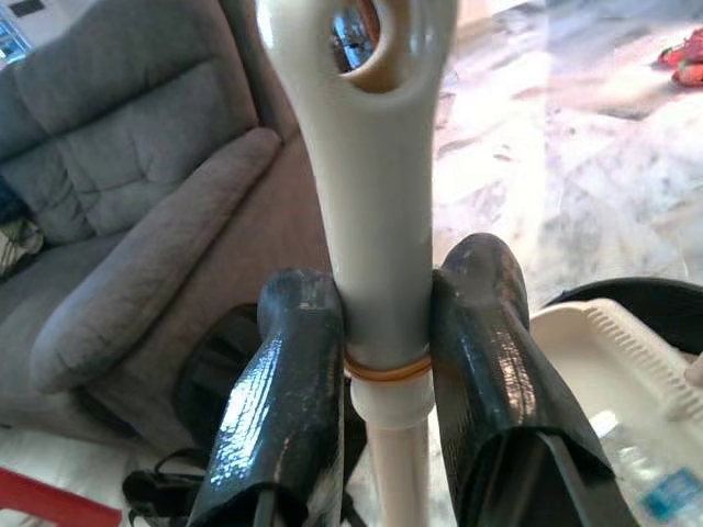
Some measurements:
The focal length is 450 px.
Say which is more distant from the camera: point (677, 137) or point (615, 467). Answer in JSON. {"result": "point (677, 137)"}
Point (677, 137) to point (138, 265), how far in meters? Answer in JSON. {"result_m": 1.384}
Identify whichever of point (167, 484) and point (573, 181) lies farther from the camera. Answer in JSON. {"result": "point (573, 181)"}
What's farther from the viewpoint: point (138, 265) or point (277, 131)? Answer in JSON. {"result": "point (277, 131)"}
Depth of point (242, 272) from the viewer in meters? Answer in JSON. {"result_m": 0.918}
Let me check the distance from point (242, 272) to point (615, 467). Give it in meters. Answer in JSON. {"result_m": 0.706}
